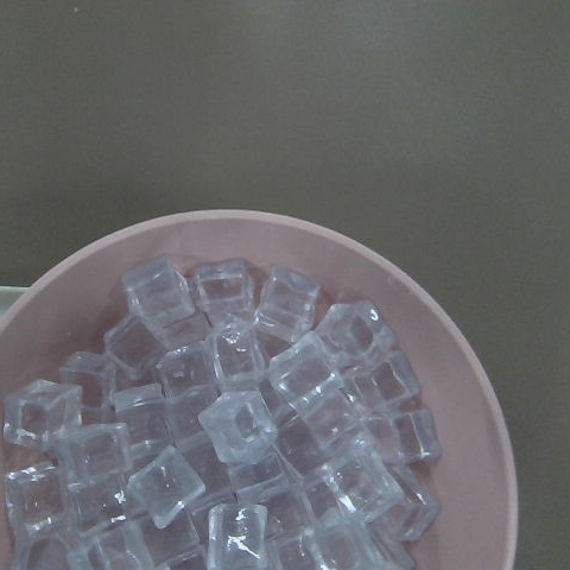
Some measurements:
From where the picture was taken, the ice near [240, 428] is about 226 millimeters away.
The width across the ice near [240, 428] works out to 27 millimeters.
